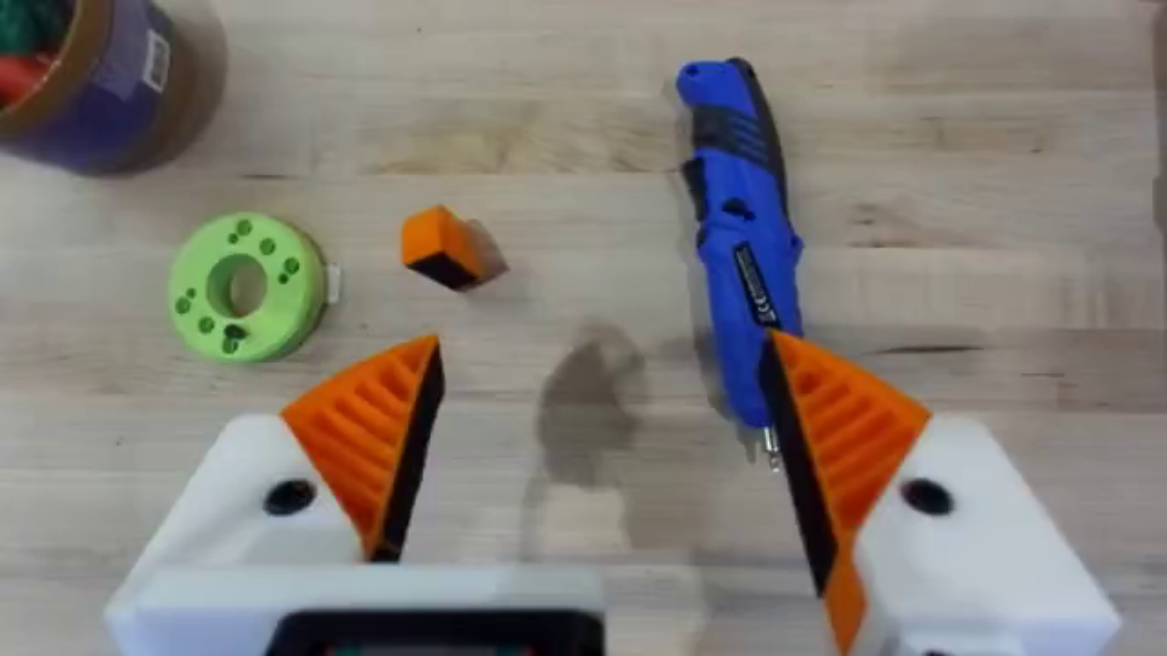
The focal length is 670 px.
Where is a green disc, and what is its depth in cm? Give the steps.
Position in the image: (245, 288)
Endpoints: (189, 346), (304, 231)
Size in the image = √((304 − 189)² + (346 − 231)²) = 163 px
Physical size ≈ 9.3 cm
Depth = focal length × physical size / size in the image = 670 × 9.3 / 163 = 38.2 cm
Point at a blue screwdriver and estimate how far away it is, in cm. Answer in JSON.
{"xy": [741, 256], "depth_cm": 34.7}
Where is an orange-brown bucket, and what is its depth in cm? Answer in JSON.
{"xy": [92, 73], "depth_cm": 34.2}
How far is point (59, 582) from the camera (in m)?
0.397
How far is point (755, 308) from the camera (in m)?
0.342
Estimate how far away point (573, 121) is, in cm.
40.6
